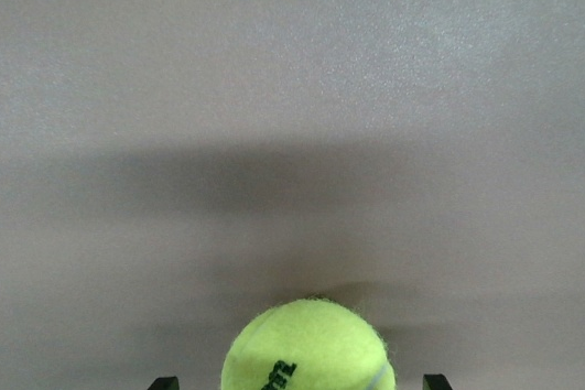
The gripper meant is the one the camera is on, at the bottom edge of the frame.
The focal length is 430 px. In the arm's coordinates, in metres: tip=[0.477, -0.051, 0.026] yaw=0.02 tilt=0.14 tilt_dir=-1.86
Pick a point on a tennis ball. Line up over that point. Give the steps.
Tennis ball: at (309, 379)
Going straight down, the gripper lands at: (301, 384)
Gap right in the picture ≈ 0.004 m
Gap up in the picture ≈ 0.017 m
Picture right, in the arm's axes = (cos(yaw), sin(yaw)) = (cos(0.02), sin(0.02)) = (1.000, 0.020)
Picture up, in the arm's axes = (-sin(yaw), cos(yaw)) = (-0.020, 1.000)
Move = gap right × picture right + gap up × picture up = 0.004 × (1.000, 0.020) + 0.017 × (-0.020, 1.000) = (0.004, 0.017) m
Goal = tip + move = (0.477, -0.051) + (0.004, 0.017) = (0.481, -0.034) m
Length of the move = √(0.004² + 0.017²) = 0.017 m
Lined up before moving (within 0.02 m)? 0.017 < 0.02, so yes
